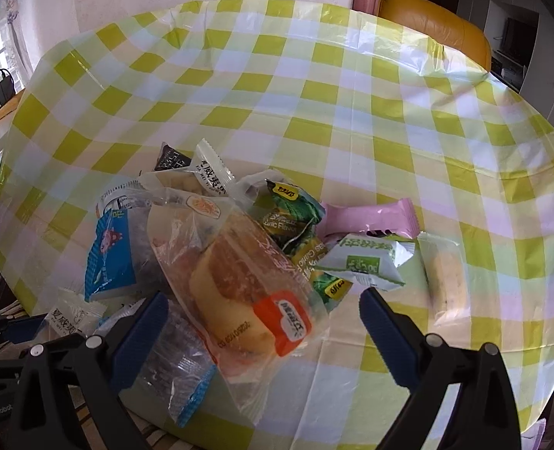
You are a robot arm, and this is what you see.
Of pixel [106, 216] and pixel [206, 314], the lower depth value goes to pixel [206, 314].
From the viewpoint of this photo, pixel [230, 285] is 0.10 m away.
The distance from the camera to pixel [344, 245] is 0.14 m.
